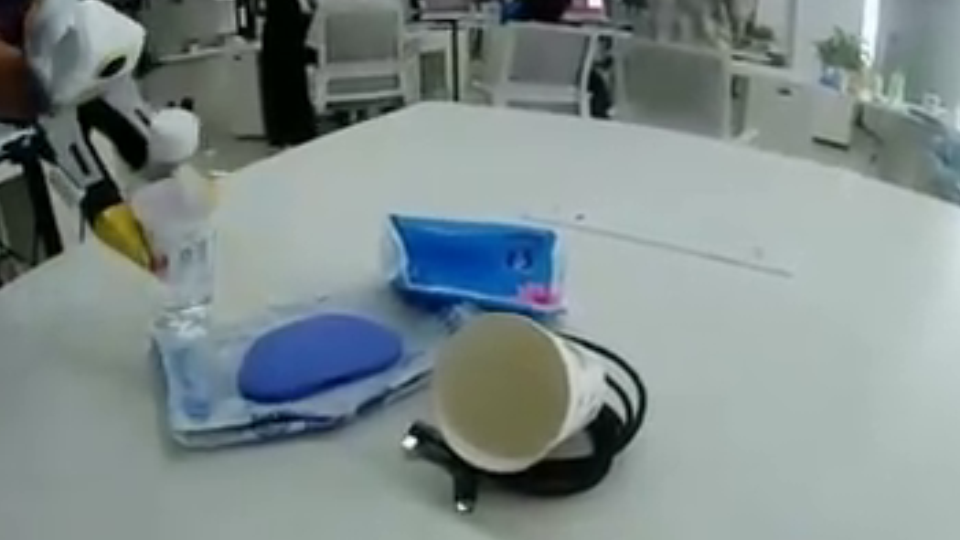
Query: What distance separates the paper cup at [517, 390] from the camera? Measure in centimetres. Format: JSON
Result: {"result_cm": 25.7}
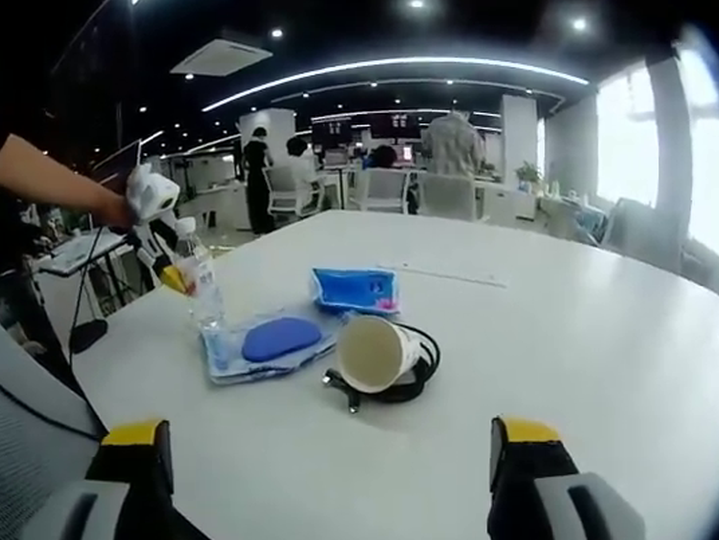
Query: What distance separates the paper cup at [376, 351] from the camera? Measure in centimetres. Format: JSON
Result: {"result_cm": 25.9}
